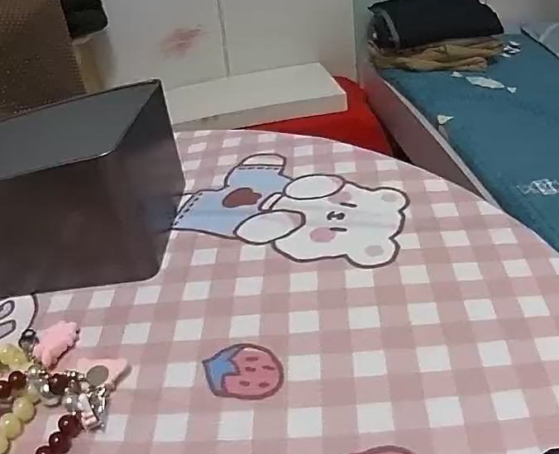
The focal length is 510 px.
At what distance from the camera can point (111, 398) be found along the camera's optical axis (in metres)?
0.18

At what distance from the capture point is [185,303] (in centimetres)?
22.4

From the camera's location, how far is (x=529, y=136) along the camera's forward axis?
91.5 cm

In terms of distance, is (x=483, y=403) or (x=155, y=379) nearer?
(x=483, y=403)

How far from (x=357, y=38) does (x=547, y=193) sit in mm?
883

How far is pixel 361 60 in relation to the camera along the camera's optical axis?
1455 mm

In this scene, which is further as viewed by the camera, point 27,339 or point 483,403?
point 27,339

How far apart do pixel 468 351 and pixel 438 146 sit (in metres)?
0.86

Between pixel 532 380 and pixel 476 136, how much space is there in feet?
2.76

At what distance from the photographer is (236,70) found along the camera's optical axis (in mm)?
1472

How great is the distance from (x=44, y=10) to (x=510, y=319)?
3.410 ft

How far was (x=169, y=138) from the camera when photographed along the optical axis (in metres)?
0.28

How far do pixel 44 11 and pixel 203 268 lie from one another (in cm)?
92.4

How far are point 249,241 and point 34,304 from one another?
116mm

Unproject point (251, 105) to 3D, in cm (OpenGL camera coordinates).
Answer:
(-7.1, 30.3, -124.7)

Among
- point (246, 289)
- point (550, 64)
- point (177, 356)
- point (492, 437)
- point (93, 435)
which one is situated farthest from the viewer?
point (550, 64)

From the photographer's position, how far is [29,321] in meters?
0.23

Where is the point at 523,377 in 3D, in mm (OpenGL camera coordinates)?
(89, -53, -166)

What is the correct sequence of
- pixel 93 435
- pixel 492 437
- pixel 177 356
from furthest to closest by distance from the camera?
pixel 177 356
pixel 93 435
pixel 492 437

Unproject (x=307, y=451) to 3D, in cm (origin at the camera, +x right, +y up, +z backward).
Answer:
(0.8, -7.3, -15.6)

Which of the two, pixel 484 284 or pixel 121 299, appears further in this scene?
pixel 121 299

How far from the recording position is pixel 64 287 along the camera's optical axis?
243mm

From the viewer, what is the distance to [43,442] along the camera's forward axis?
0.17m
